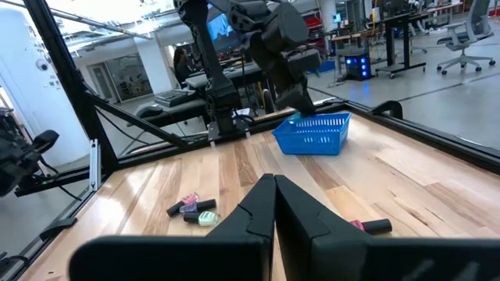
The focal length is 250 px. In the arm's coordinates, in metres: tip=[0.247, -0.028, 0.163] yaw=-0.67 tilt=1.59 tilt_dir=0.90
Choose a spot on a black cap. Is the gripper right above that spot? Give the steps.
Black cap: at (191, 217)
Spot straight below the gripper: below the image
Error right in the image ≈ -0.152 m
Error up in the image ≈ 0.250 m
Image right, in the arm's axes = (cos(yaw), sin(yaw)) = (cos(-0.67), sin(-0.67)) = (0.784, -0.621)
Image up, in the arm's axes = (-sin(yaw), cos(yaw)) = (0.621, 0.784)
Move = error right × image right + error up × image up = -0.152 × (0.784, -0.621) + 0.250 × (0.621, 0.784) = (0.036, 0.290) m
Goal = tip + move = (0.247, -0.028) + (0.036, 0.290) = (0.283, 0.262) m
Length of the move = √(0.036² + 0.290²) = 0.292 m
Lined up (within 0.02 m)? 0.292 ≥ 0.02, so no
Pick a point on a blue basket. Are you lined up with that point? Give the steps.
Blue basket: at (313, 135)
Spot straight below the gripper: below the image
Error right in the image ≈ 0.088 m
Error up in the image ≈ 0.395 m
Image right, in the arm's axes = (cos(yaw), sin(yaw)) = (cos(-0.67), sin(-0.67)) = (0.784, -0.621)
Image up, in the arm's axes = (-sin(yaw), cos(yaw)) = (0.621, 0.784)
Move = error right × image right + error up × image up = 0.088 × (0.784, -0.621) + 0.395 × (0.621, 0.784) = (0.314, 0.255) m
Goal = tip + move = (0.247, -0.028) + (0.314, 0.255) = (0.561, 0.227) m
Length of the move = √(0.314² + 0.255²) = 0.405 m
Lined up (within 0.02 m)? 0.405 ≥ 0.02, so no
